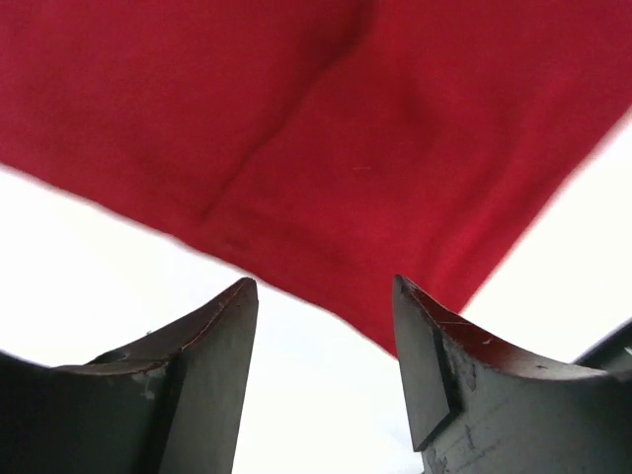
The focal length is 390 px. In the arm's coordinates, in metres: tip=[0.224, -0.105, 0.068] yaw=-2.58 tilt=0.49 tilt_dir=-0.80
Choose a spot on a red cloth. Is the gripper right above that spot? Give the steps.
Red cloth: pixel (332, 145)
Spot straight below the gripper: (336, 234)
Gap right in the picture ~ -0.002 m
Gap up in the picture ~ 0.046 m
Picture right, in the arm's axes = (cos(yaw), sin(yaw)) = (cos(-2.58), sin(-2.58)) = (-0.846, -0.533)
Picture up, in the arm's axes = (-sin(yaw), cos(yaw)) = (0.533, -0.846)
Move = gap right * picture right + gap up * picture up = -0.002 * (-0.846, -0.533) + 0.046 * (0.533, -0.846) = (0.026, -0.038) m
New position = tip + move = (0.224, -0.105) + (0.026, -0.038) = (0.250, -0.143) m
Distance to move = sqrt(0.026**2 + (-0.038)**2) = 0.046 m
Lined up (within 0.02 m)? 0.046 >= 0.02, so no
